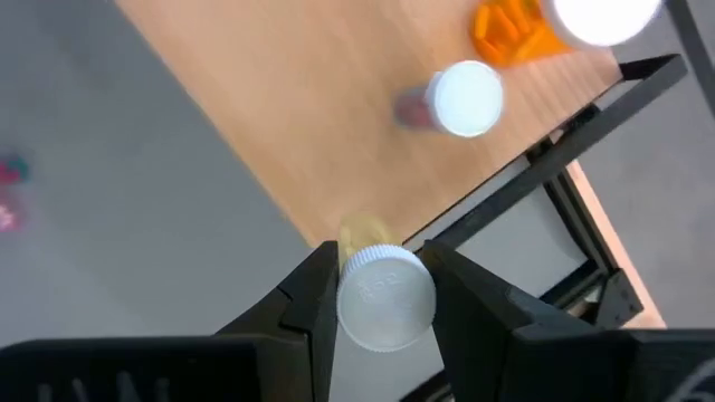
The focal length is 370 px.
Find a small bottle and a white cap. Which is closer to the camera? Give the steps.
Small bottle: pixel (527, 29), depth ~ 15.8 cm
White cap: pixel (385, 290), depth ~ 9.2 cm
Compare the depths: 9.2 < 15.8
Closer to the camera: white cap
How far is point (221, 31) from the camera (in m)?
0.167
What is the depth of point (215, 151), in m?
0.316
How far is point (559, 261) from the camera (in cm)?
38.2
